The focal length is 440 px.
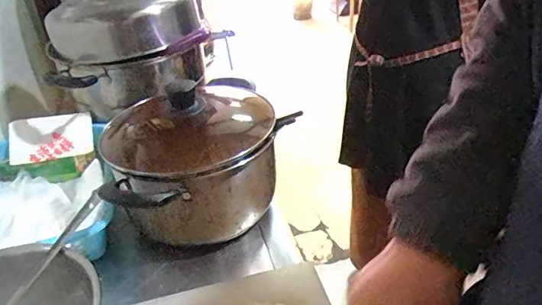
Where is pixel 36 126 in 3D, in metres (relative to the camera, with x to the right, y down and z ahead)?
(-0.421, -0.047, 0.793)

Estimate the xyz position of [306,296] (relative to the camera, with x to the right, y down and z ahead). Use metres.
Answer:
(0.045, 0.181, 0.556)

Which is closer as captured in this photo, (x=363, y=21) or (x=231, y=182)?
(x=231, y=182)

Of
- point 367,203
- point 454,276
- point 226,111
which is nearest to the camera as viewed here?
point 454,276

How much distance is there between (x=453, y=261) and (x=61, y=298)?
0.44 m

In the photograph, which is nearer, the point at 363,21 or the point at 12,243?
the point at 12,243

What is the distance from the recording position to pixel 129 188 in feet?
1.92

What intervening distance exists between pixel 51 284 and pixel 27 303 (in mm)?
31

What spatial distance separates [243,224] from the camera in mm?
642

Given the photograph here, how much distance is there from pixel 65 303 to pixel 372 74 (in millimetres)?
790

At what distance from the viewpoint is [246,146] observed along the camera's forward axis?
1.870ft

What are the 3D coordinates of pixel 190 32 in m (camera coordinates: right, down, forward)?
(-0.145, -0.217, 0.796)

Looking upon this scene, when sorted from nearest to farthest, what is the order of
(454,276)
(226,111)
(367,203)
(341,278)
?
(454,276) → (226,111) → (367,203) → (341,278)

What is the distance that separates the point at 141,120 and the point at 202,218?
0.20 metres

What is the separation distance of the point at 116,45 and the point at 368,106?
1.951 feet

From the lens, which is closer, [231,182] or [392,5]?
[231,182]

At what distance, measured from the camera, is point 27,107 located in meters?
1.22

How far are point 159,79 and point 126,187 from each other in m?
0.28

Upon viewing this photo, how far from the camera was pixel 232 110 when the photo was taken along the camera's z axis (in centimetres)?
72.7

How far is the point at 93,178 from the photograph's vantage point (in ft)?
2.31

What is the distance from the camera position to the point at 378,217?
1.45 metres

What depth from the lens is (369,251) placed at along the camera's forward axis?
1521 millimetres

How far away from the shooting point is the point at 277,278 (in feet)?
1.91
